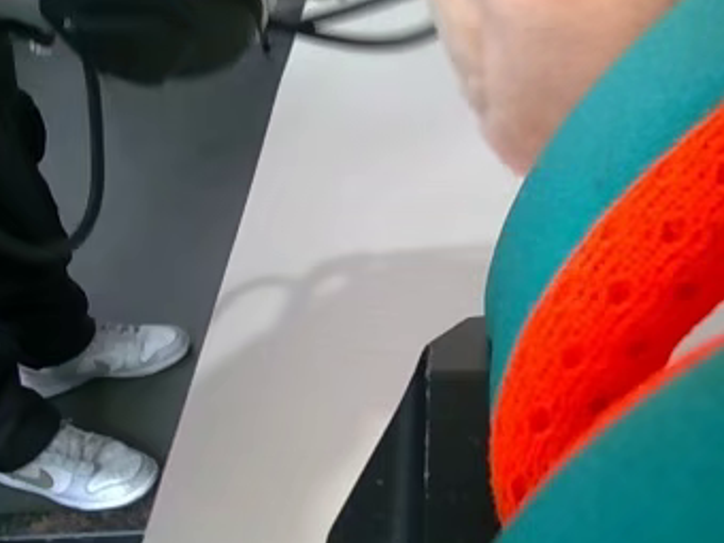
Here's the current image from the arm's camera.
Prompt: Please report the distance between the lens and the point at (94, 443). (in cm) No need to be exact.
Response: 119cm

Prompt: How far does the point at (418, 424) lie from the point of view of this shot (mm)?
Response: 72mm

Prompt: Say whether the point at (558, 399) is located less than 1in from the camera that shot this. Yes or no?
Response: no

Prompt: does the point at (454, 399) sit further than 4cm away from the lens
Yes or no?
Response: yes

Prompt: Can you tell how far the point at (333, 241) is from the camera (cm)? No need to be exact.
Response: 39cm

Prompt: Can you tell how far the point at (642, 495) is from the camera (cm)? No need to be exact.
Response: 5cm

